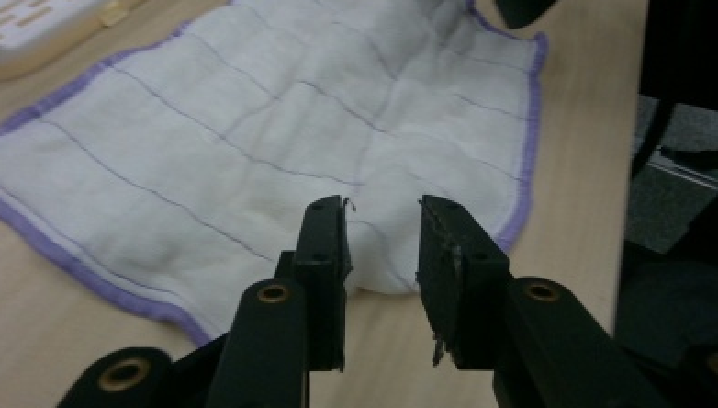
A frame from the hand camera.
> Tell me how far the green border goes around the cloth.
The cloth's border is purple, not green.
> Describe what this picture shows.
A white cloth with purple edging and thin purple lines lies on a light wood-look table in front of a black two-fingered gripper, with part of a pale plastic object at the upper left.
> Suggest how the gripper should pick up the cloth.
Pinch a raised fold or edge gently.
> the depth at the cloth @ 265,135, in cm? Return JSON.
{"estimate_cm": 20.2}
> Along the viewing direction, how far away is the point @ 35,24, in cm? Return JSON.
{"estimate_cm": 20.8}
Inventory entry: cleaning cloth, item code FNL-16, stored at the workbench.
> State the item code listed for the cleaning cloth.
The cleaning cloth's item code is FNL-16.
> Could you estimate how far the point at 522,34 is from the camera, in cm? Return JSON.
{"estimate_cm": 28.5}
